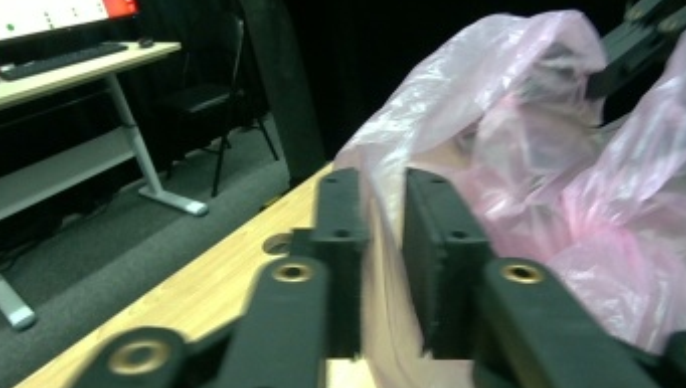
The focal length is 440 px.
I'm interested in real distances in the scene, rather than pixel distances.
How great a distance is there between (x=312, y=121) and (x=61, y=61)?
0.950 m

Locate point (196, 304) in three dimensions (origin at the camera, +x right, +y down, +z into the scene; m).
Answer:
(-0.171, 0.130, 0.507)

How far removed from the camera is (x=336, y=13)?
1.400 m

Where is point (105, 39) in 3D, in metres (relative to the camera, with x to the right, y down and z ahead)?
(-1.049, -0.686, 1.927)

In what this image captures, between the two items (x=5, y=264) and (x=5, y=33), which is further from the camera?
(x=5, y=264)

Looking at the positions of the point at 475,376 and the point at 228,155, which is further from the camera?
the point at 228,155

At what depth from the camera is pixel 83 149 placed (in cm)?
187.7

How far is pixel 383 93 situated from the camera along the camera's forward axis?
145.7 cm

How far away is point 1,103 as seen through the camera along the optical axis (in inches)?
50.72

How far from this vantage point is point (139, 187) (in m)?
2.257

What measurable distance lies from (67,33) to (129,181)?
0.762 meters

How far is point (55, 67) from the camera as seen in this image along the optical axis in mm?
1564

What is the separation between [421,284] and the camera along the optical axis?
89 millimetres

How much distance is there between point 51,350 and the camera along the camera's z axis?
1372mm

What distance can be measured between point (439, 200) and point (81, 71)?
172.5cm

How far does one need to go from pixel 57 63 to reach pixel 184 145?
850mm

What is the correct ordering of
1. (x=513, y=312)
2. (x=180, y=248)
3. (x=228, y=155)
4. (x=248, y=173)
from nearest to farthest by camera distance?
(x=513, y=312)
(x=180, y=248)
(x=248, y=173)
(x=228, y=155)

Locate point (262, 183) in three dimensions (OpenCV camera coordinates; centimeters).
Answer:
(-38.9, -4.8, 212.4)

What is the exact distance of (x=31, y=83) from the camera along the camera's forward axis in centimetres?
140.5

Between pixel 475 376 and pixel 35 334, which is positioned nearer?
pixel 475 376

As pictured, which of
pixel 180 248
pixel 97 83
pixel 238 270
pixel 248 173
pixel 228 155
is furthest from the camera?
pixel 228 155

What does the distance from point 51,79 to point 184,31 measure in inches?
39.56

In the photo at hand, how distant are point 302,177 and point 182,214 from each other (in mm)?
635
